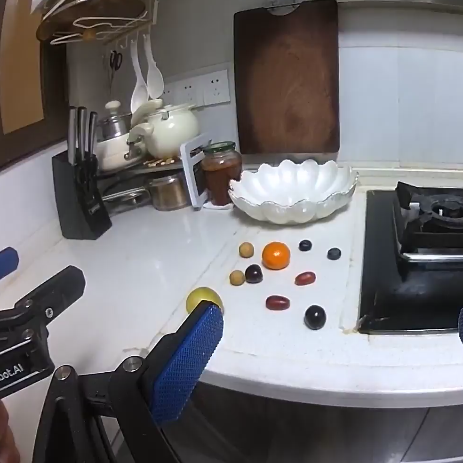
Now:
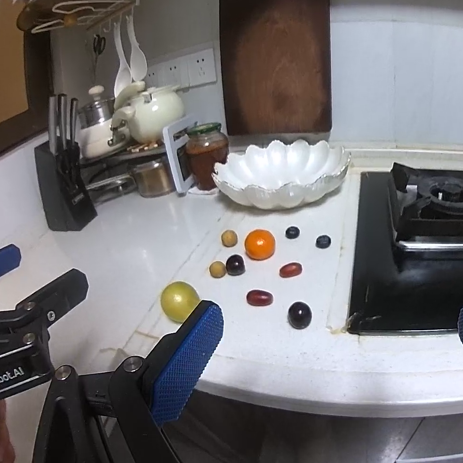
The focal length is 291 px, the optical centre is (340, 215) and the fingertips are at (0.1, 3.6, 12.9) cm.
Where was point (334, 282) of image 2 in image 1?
[345, 288]
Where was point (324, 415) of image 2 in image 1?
[335, 408]
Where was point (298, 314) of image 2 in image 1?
[314, 316]
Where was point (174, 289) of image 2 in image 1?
[200, 295]
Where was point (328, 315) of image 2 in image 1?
[340, 317]
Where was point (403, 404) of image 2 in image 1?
[410, 393]
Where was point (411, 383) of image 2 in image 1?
[417, 375]
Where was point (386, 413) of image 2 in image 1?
[393, 403]
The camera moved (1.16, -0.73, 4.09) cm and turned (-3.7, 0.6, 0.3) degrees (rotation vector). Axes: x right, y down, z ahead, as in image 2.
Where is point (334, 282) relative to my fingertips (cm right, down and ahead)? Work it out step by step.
In image 1: (345, 288)
Lens distortion: too large to triangulate
Depth ≈ 36.4 cm
Right of the camera = (x - centre x) × depth / focal length = (334 - 340) × 36.4 / 291 = -0.8 cm
Down from the camera = (y - centre y) × depth / focal length = (282 - 215) × 36.4 / 291 = 8.4 cm
Offset = (right, down, depth) - fingertips = (-0.8, 8.4, 36.4) - (0.1, 3.6, 12.9) = (-0.9, 4.8, 23.5) cm
Between the fingers? no
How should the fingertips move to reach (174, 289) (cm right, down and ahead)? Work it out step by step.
In image 1: (200, 295)
Lens distortion: too large to triangulate
Depth ≈ 28.6 cm
Right of the camera ≈ -19.0 cm
Down from the camera ≈ 8.5 cm
Offset = (right, down, depth) - fingertips = (-19.0, 8.5, 28.6) - (0.1, 3.6, 12.9) = (-19.1, 4.9, 15.7) cm
Between the fingers? no
